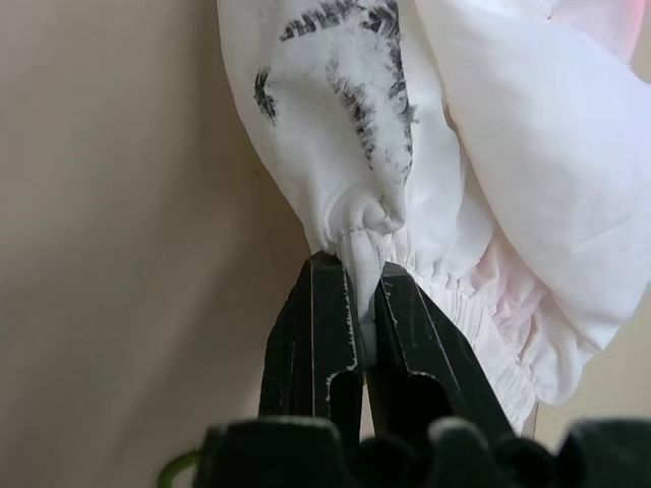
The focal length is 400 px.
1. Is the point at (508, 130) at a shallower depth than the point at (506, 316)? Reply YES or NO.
YES
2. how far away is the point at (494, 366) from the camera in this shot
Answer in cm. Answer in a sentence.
The photo places the point at (494, 366) at a depth of 15.3 centimetres.
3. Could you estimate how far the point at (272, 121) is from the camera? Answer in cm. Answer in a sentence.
The photo places the point at (272, 121) at a depth of 7.1 centimetres.
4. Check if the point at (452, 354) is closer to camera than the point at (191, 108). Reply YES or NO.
YES
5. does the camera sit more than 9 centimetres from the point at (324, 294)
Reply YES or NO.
NO
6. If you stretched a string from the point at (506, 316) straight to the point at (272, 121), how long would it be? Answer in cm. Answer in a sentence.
The direct distance between the point at (506, 316) and the point at (272, 121) works out to 12.1 centimetres.
